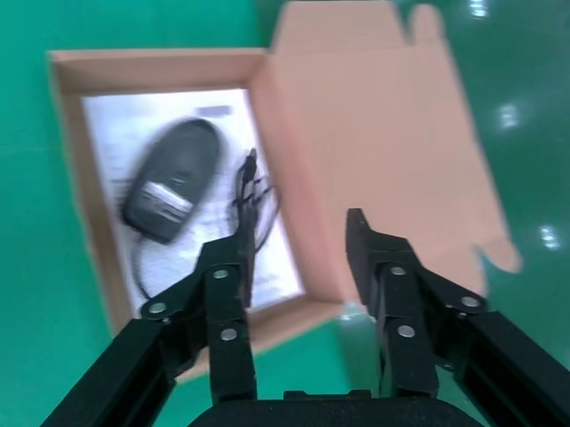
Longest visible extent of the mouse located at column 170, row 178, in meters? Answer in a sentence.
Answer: The physical length of the mouse located at column 170, row 178 comes to roughly 0.115m.
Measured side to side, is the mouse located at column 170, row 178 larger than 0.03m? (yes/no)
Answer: yes
